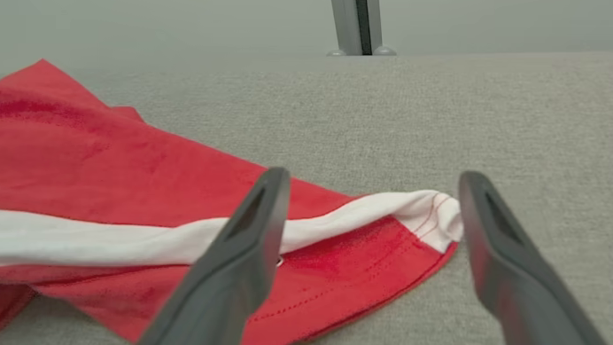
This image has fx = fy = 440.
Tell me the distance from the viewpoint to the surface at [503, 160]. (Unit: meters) 0.220 meters.
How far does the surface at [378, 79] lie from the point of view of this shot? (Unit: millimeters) 332 millimeters.
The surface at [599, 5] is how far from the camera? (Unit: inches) 21.1 inches.
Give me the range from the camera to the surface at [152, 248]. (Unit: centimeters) 18.0 centimeters.
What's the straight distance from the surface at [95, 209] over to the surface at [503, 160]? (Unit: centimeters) 19.6 centimeters.
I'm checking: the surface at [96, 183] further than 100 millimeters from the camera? Yes.
